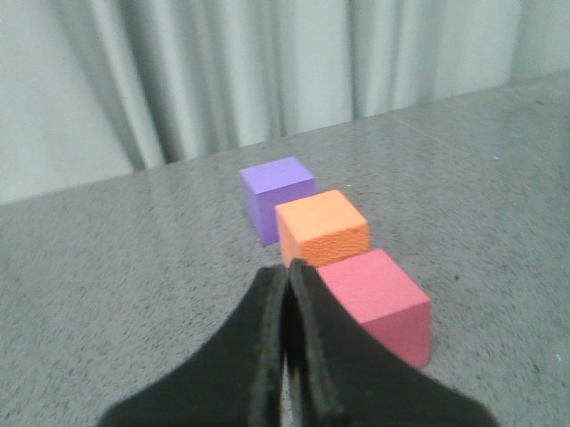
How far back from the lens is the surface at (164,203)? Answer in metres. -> The camera is 0.541 metres from the surface at (164,203).
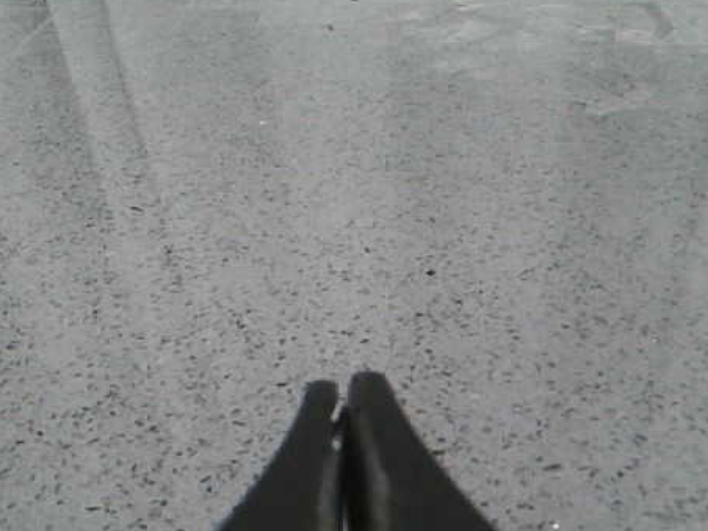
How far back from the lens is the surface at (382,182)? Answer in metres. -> The camera is 0.327 metres from the surface at (382,182).
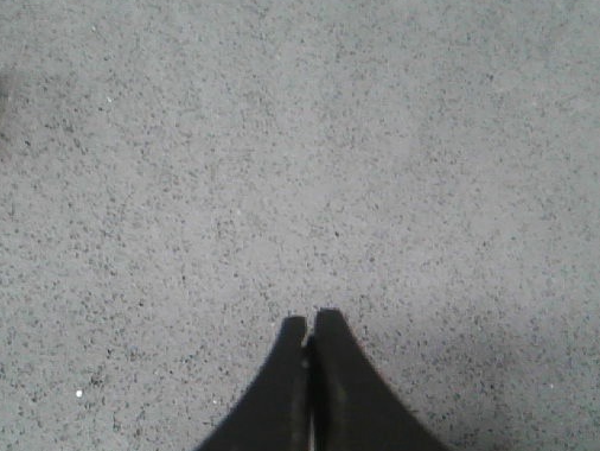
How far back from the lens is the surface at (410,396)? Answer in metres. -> The camera is 0.327 metres from the surface at (410,396).
